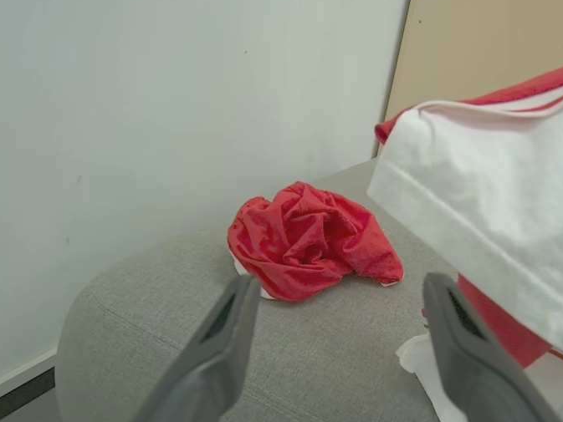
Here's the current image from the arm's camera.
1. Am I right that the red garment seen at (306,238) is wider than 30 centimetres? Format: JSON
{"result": false}
